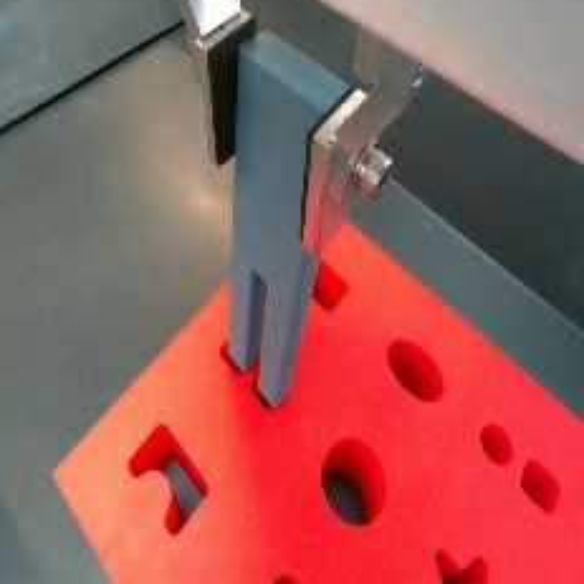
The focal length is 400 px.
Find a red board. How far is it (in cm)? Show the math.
Pixel: (466, 471)
Endpoints: (112, 408), (562, 408)
Span in pixels = 562 - 112 = 450 px
Physical span ≈ 26.9 cm
Distance from the camera = focal length × physical span / span in pixels = 400 × 26.9 / 450 = 23.9 cm
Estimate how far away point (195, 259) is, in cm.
34.3
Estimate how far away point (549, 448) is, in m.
0.22
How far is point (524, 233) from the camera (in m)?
0.33
